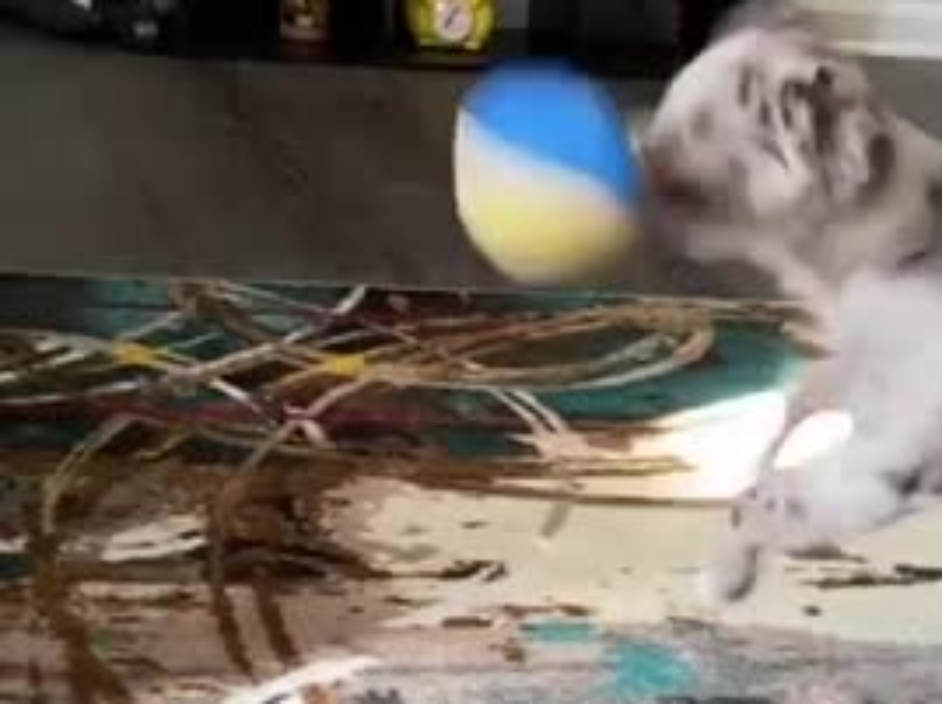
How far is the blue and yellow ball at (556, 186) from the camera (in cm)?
109.2
